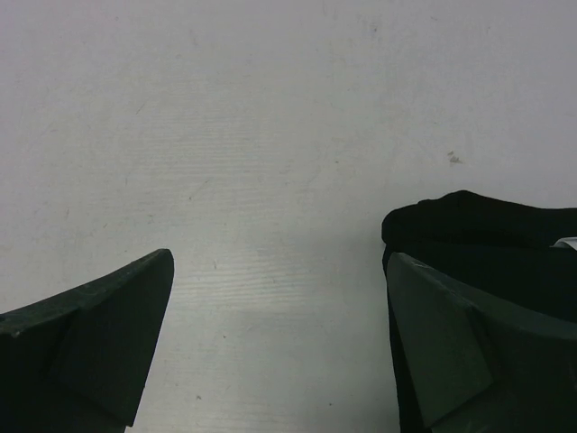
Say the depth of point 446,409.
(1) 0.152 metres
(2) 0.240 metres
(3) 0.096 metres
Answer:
(3)
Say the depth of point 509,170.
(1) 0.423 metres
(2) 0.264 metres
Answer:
(2)
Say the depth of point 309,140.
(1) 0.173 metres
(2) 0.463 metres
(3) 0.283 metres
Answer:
(3)
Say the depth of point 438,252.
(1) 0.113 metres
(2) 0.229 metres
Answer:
(2)
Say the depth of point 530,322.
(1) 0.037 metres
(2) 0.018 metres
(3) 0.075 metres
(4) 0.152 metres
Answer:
(3)
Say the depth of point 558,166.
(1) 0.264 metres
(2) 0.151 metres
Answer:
(1)
